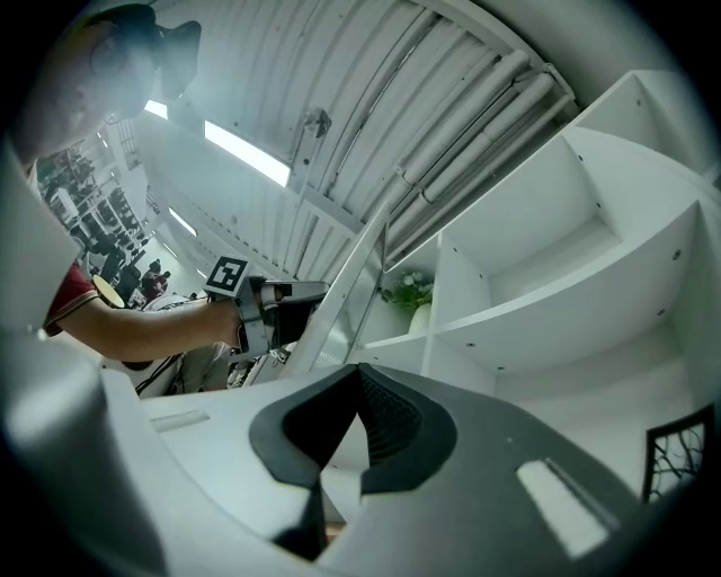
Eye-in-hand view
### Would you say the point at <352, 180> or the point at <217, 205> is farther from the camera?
point at <217, 205>

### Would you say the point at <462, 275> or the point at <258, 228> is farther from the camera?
point at <258, 228>

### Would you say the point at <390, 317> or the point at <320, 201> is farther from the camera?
point at <320, 201>

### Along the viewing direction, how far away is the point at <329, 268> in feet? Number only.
8.1

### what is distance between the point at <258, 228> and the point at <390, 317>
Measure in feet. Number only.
8.7

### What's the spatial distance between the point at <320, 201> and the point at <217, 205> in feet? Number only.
7.4

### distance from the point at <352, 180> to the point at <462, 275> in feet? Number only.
4.6

